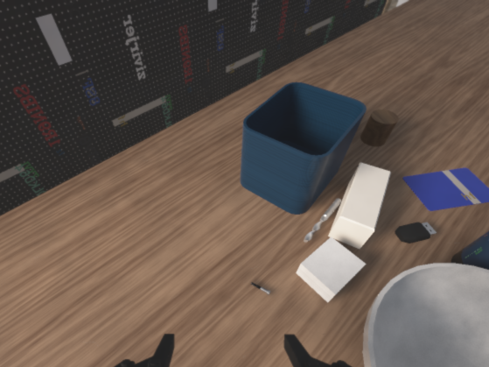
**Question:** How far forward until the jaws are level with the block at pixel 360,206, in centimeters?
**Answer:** Looks like 9.5 centimeters.

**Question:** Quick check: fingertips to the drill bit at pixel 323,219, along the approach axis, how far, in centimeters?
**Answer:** Roughly 12.6 centimeters.

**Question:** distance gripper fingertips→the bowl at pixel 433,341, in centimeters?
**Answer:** Something like 17.8 centimeters.

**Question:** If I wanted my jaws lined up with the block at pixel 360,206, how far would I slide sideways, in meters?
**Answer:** Roughly 0.136 meters to the right.

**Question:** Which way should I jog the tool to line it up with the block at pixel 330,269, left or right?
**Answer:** Right, I think.

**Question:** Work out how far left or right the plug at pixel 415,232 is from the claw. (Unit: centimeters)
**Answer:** I'd say 19.8 centimeters to the right.

